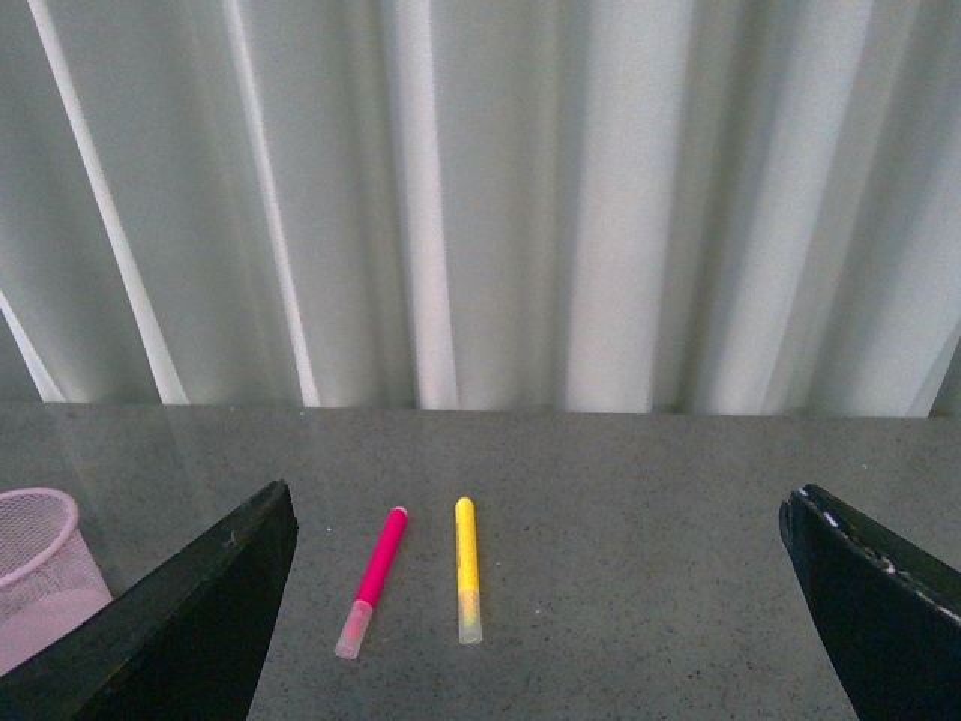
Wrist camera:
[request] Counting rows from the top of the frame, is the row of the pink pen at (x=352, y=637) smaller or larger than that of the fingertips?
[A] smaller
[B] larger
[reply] [B]
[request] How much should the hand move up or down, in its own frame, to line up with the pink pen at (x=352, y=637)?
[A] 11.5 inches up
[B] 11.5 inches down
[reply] [B]
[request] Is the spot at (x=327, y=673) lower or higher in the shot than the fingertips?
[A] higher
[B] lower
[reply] [B]
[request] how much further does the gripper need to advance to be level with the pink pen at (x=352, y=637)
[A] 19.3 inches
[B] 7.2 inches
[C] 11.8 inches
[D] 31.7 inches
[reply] [B]
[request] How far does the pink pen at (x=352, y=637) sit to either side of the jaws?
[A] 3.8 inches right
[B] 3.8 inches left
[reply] [B]
